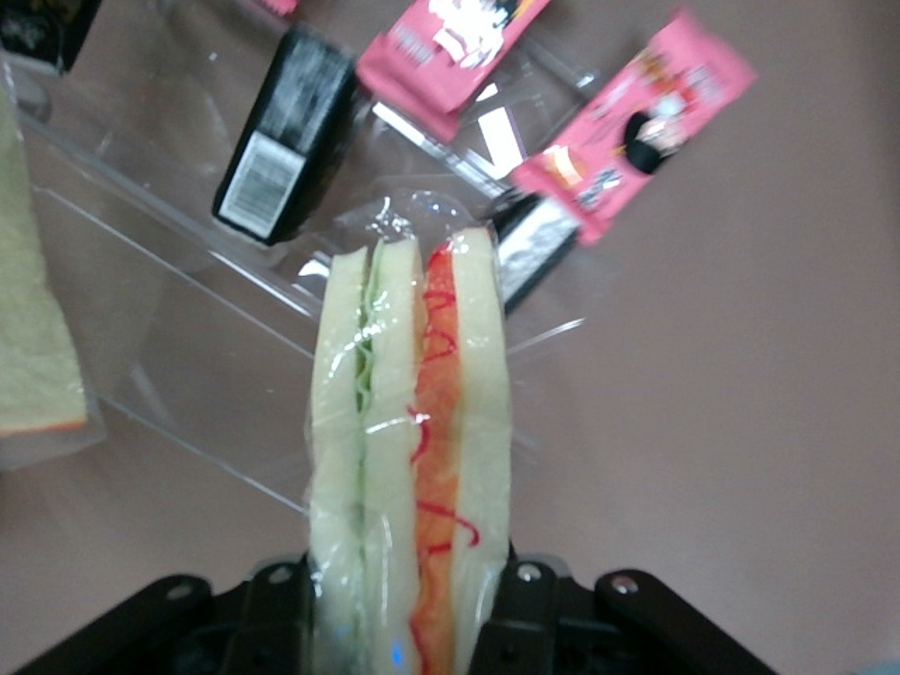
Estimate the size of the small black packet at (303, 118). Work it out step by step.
Real size ≈ 7.3 cm
Opposite edges: (252, 239), (334, 47)
Size in pixels = √((334 - 252)² + (239 - 47)²) = 209 px
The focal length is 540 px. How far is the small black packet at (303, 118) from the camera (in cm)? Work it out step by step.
Distance = focal length × real size / size in pixels = 540 × 7.3 / 209 = 18.9 cm
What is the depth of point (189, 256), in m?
0.34
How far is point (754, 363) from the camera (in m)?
0.37
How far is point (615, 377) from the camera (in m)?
0.37
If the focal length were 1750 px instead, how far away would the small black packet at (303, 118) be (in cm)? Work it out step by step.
Distance = focal length × real size / size in pixels = 1750 × 7.3 / 209 = 61.1 cm
